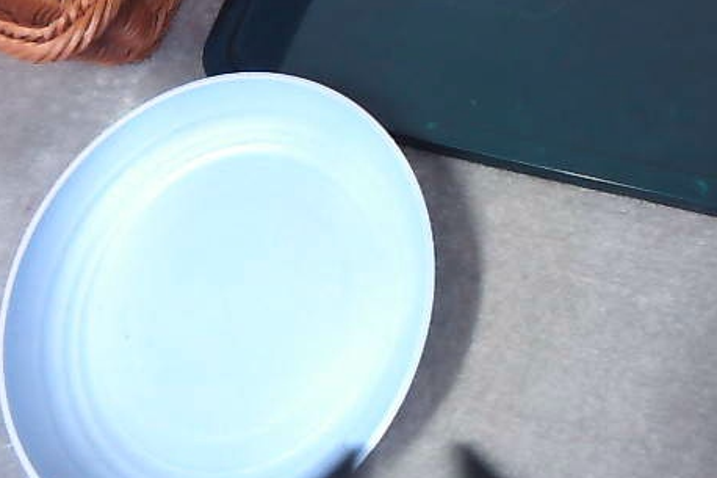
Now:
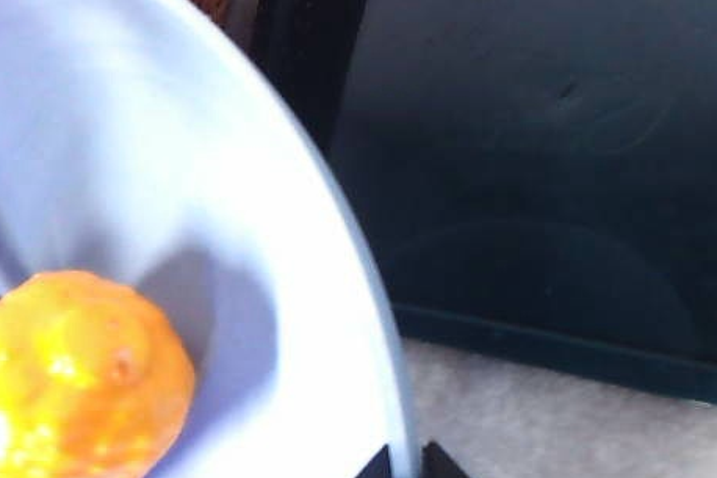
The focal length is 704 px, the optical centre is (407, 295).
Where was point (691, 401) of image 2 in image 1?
[556, 180]
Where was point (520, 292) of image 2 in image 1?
[453, 101]
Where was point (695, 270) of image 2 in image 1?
[577, 95]
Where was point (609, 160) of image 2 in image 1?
[534, 22]
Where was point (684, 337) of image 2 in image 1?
[561, 136]
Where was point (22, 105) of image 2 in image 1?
out of view
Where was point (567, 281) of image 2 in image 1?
[489, 96]
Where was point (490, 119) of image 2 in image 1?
out of view
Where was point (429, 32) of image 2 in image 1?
out of view
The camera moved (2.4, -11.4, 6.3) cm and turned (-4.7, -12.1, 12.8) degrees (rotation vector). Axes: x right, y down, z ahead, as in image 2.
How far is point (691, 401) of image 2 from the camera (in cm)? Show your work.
In image 1: (556, 180)
Lens distortion: small
With the camera's turn undone = (556, 180) rotated by (4.7, 12.1, -12.8) degrees = (685, 60)
Disparity in y = 60 - 401 = -341 px
Pixels from centre = 60 - 295 = -235 px
Depth = (focal length * move down - pixels from centre * move ahead) / disparity = (704 * (-11.4) - (-235) * 6.3) / (-341) = (-8025.6 - (-1480.5)) / (-341) = -6545.1 / (-341) = 19.2 cm
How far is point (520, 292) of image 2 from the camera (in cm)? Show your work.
In image 1: (453, 101)
Lens distortion: small
With the camera's turn undone = (453, 101) rotated by (4.7, 12.1, -12.8) degrees = (555, 8)
Disparity in y = 8 - 292 = -284 px
Pixels from centre = 8 - 295 = -287 px
Depth = (focal length * move down - pixels from centre * move ahead) / disparity = (704 * (-11.4) - (-287) * 6.3) / (-284) = (-8025.6 - (-1808.1)) / (-284) = -6217.5 / (-284) = 21.9 cm
